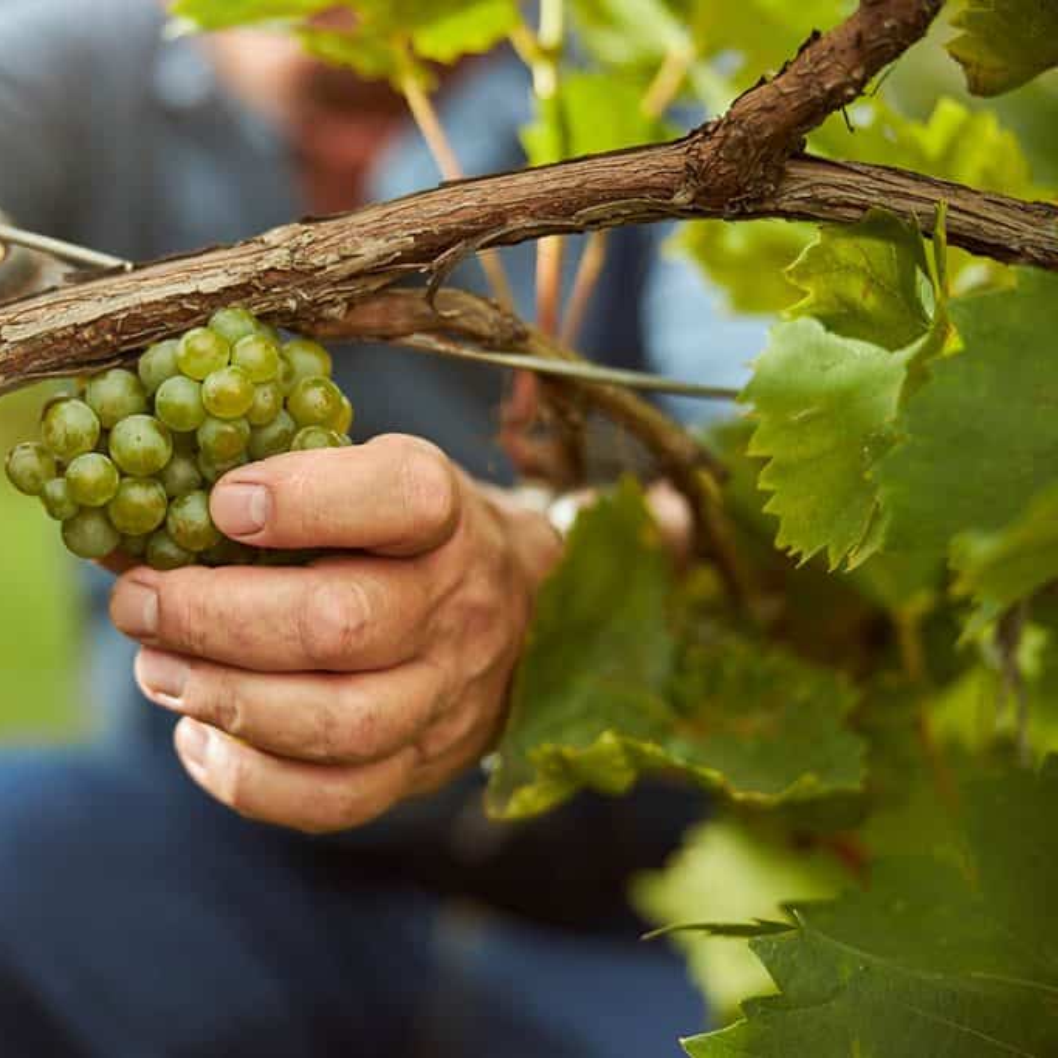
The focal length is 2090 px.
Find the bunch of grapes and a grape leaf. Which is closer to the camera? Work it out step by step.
Bunch of grapes: at (178, 439), depth ~ 47.6 cm
Grape leaf: at (660, 688), depth ~ 57.0 cm
Compare the depths: 47.6 < 57.0
Closer to the camera: bunch of grapes
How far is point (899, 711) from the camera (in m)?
0.587
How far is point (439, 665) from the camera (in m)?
0.521
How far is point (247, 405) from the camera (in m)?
0.458
